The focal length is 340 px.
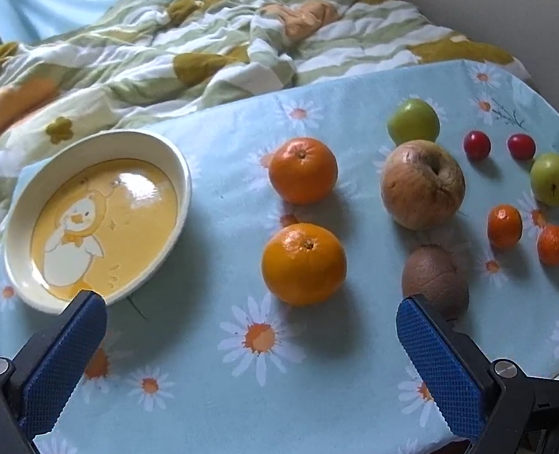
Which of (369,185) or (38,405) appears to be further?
(369,185)

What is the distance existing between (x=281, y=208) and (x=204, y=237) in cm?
7.1

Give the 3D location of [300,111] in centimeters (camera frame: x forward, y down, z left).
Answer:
(37.0, -13.0, -2.4)

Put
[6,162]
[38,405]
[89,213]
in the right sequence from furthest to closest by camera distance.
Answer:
[6,162] → [89,213] → [38,405]

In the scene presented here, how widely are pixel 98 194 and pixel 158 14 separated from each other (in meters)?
0.926

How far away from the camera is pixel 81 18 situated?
112.4 centimetres

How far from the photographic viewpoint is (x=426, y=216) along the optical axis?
241 mm

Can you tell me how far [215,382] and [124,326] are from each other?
0.087 meters

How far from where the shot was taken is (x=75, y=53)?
723 millimetres

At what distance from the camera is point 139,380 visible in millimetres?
223

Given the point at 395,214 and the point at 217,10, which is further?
the point at 217,10

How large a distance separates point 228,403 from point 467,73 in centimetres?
49.4

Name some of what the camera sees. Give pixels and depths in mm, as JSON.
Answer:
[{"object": "wrinkled brown apple", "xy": [423, 185], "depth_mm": 232}, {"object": "cream bowl", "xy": [33, 217], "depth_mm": 291}, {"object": "light-blue daisy cloth", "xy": [200, 372], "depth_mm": 226}, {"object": "kiwi", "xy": [433, 278], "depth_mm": 219}]

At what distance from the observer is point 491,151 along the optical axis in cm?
32.4

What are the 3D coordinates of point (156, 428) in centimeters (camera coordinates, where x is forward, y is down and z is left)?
(20.2, 14.6, 8.3)

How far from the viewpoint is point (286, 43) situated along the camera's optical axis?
777mm

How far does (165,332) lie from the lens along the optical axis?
24.4 centimetres

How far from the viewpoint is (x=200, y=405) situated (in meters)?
0.213
